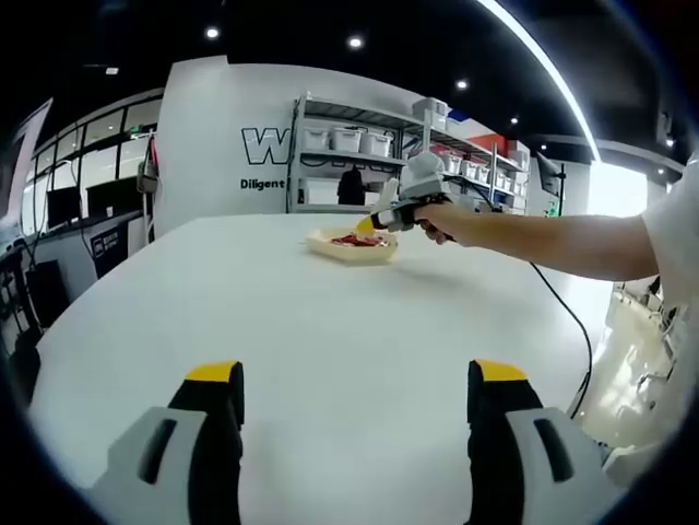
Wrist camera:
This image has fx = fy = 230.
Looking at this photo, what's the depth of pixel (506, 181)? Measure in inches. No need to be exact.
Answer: 129 in
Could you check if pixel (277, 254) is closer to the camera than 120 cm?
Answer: yep
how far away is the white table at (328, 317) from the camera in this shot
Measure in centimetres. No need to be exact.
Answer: 28 cm
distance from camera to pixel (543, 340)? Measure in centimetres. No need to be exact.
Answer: 22 cm
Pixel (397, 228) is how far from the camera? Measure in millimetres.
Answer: 414 mm
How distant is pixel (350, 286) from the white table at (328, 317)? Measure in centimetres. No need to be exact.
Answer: 10 cm
